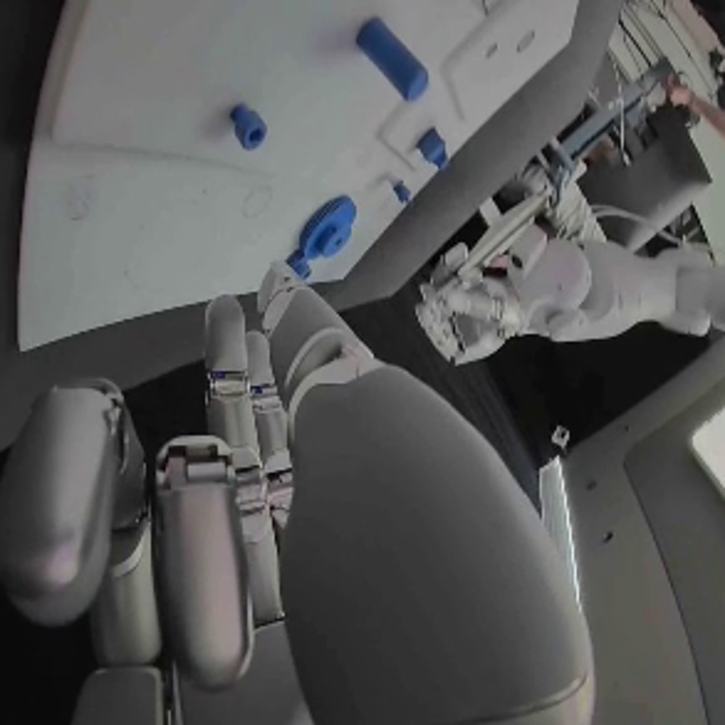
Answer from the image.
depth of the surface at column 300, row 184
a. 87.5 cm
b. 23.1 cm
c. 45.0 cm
b
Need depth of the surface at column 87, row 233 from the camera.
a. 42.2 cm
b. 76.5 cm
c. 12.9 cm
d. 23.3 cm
c
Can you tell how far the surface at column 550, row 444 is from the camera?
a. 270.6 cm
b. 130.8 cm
a
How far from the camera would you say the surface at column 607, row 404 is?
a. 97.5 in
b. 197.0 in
a
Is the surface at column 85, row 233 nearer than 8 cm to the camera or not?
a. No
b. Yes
a
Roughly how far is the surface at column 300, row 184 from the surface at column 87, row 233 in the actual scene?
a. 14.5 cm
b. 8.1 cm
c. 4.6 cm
a
